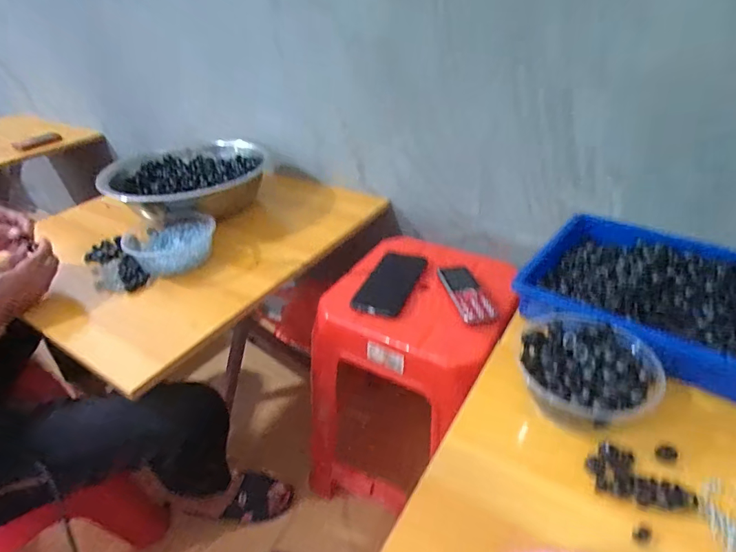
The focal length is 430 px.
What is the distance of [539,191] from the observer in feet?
2.388

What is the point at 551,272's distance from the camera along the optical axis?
0.599 meters

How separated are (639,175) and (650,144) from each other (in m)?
0.046

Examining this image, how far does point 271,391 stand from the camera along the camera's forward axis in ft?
3.956

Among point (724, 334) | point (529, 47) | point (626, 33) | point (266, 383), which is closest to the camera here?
point (724, 334)

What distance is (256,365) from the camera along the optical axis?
120.9 cm

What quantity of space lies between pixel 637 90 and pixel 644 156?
94 millimetres

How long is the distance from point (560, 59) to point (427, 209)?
340 mm

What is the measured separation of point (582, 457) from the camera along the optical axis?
40.9cm

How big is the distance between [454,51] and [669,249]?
0.445m

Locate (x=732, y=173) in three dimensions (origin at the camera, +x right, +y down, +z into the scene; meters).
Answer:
(0.497, -0.141, 0.589)

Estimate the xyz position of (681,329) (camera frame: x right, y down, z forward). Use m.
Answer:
(0.370, 0.063, 0.510)

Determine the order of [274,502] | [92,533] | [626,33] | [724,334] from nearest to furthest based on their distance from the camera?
[724,334] < [626,33] < [92,533] < [274,502]

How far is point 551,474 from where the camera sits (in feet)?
1.308

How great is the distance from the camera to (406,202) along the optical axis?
2.914 feet

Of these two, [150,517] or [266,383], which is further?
[266,383]

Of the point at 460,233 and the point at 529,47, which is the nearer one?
the point at 529,47

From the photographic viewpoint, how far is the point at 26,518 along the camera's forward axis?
662 mm

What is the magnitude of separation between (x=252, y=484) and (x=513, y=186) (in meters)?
0.784

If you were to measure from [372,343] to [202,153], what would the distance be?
68.3 cm

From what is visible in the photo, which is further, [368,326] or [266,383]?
[266,383]

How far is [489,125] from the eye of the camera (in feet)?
2.416

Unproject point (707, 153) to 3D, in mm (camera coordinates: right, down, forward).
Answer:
(465, -168, 591)
